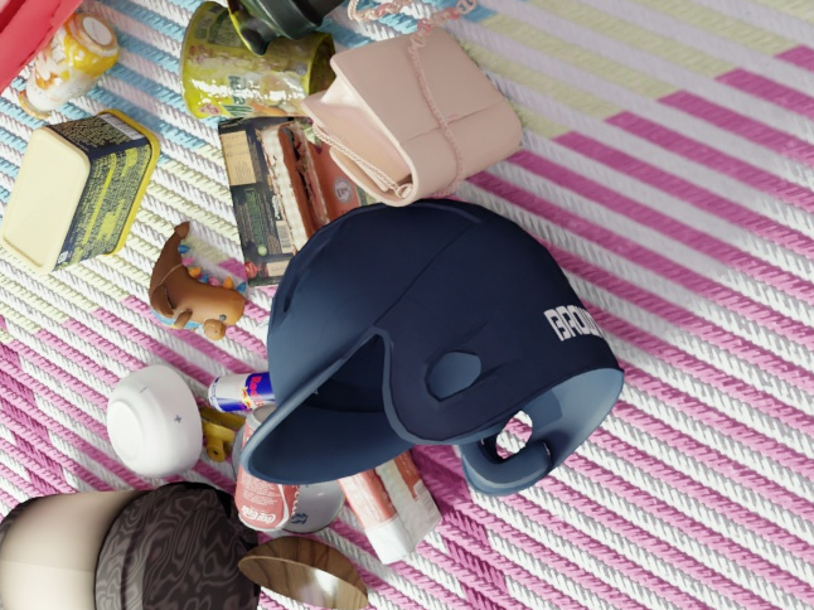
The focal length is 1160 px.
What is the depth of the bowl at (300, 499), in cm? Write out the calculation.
Edge pixels: (268, 410), (268, 534)
Actual size ≈ 11.0 cm
Apparent size = 534 - 410 = 124 px
Distance from the camera = focal length · actual size / apparent size = 1160 · 11.0 / 124 = 102.9 cm
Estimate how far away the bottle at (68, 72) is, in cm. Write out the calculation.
Edge pixels: (107, 23), (25, 111)
Actual size ≈ 11.1 cm
Apparent size = √((107 - 25)² + (111 - 23)²) = 120 px
Distance from the camera = focal length · actual size / apparent size = 1160 · 11.1 / 120 = 107.3 cm
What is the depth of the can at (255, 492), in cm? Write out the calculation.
Edge pixels: (247, 415), (280, 531)
Actual size ≈ 10.2 cm
Apparent size = √((280 - 247)² + (531 - 415)²) = 121 px
Distance from the camera = focal length · actual size / apparent size = 1160 · 10.2 / 121 = 97.8 cm
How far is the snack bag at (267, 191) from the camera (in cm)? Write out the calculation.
Edge pixels: (246, 117), (277, 283)
Actual size ≈ 14.7 cm
Apparent size = √((277 - 246)² + (283 - 117)²) = 169 px
Distance from the camera = focal length · actual size / apparent size = 1160 · 14.7 / 169 = 100.9 cm
